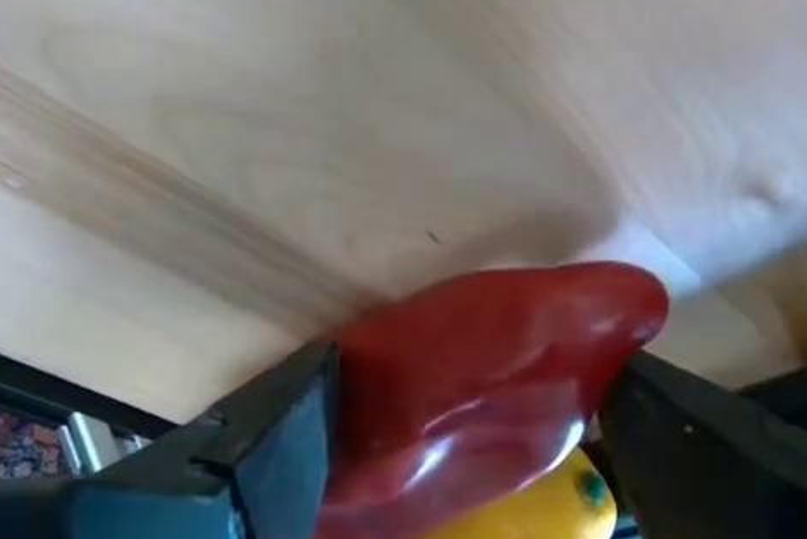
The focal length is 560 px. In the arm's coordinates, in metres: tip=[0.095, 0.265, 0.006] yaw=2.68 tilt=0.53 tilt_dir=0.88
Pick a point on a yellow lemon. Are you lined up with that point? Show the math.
Yellow lemon: pixel (537, 532)
Going straight down, the gripper lands at: (479, 358)
Gap right in the image: about 0.016 m
Gap up in the image: about -0.022 m
Image right, in the arm's axes = (cos(yaw), sin(yaw)) = (cos(2.68), sin(2.68)) = (-0.895, 0.445)
Image up, in the arm's axes = (-sin(yaw), cos(yaw)) = (-0.445, -0.895)
Move = gap right * image right + gap up * image up = 0.016 * (-0.895, 0.445) + (-0.022) * (-0.445, -0.895) = (-0.005, 0.027) m
Target = tip + move = (0.095, 0.265) + (-0.005, 0.027) = (0.090, 0.292) m
Length of the move = sqrt((-0.005)^2 + 0.027^2) = 0.027 m
Lined up (within 0.02 m)? 0.027 >= 0.02, so no
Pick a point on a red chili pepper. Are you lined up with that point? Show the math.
Red chili pepper: pixel (484, 362)
Going straight down, the gripper lands at: (479, 358)
Gap right in the image: about 0.001 m
Gap up in the image: about 0.015 m
Image right, in the arm's axes = (cos(yaw), sin(yaw)) = (cos(2.68), sin(2.68)) = (-0.895, 0.445)
Image up, in the arm's axes = (-sin(yaw), cos(yaw)) = (-0.445, -0.895)
Move = gap right * image right + gap up * image up = 0.001 * (-0.895, 0.445) + 0.015 * (-0.445, -0.895) = (-0.008, -0.013) m
Target = tip + move = (0.095, 0.265) + (-0.008, -0.013) = (0.087, 0.252) m
Length of the move = sqrt((-0.008)^2 + (-0.013)^2) = 0.015 m
Lined up (within 0.02 m)? 0.015 < 0.02, so yes
